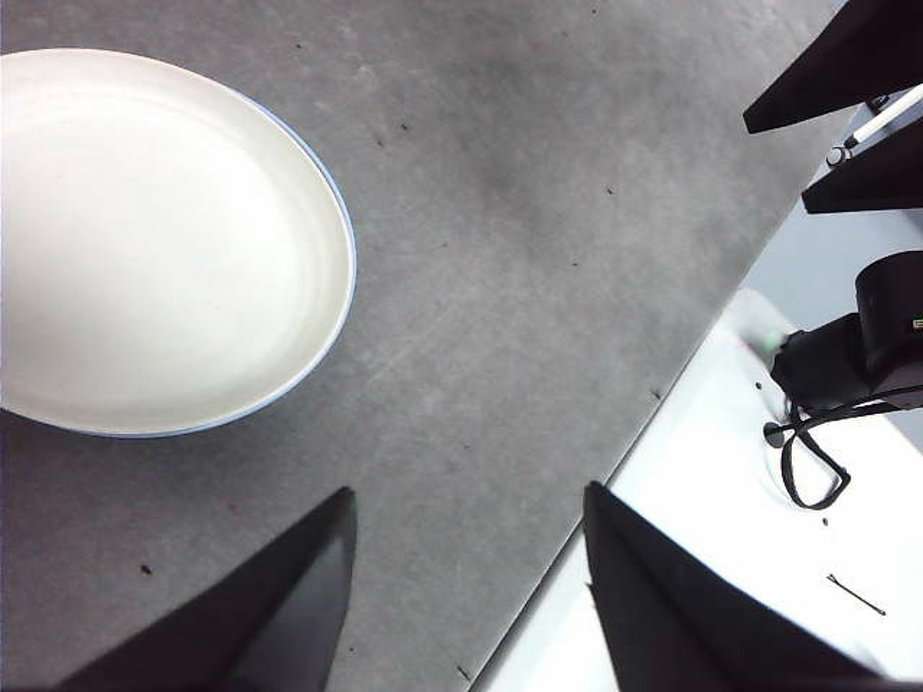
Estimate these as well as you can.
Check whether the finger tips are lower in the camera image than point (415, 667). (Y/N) N
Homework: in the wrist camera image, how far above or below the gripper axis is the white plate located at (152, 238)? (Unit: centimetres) Up 0.8cm
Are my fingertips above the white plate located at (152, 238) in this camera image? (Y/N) N
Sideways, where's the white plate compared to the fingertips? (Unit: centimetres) Left 15.8cm
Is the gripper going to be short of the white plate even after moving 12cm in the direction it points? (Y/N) Y
